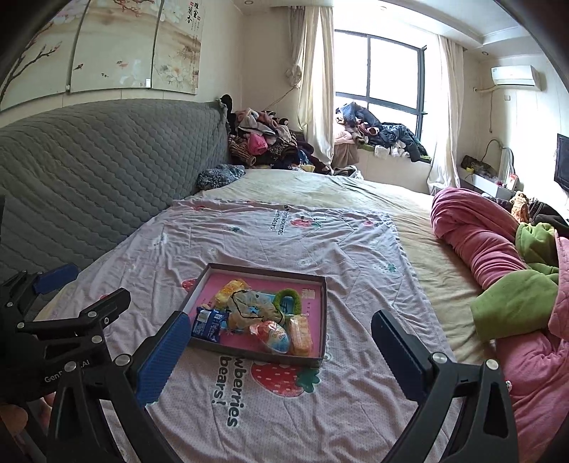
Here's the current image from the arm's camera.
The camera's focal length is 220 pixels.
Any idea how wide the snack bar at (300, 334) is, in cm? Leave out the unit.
4.0
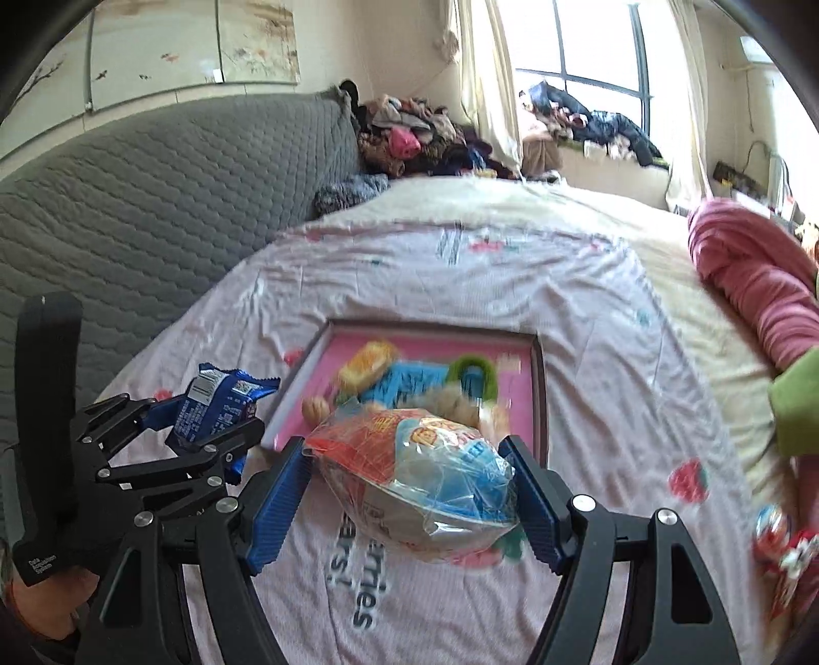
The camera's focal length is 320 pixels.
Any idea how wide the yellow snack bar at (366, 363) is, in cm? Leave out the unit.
4.3
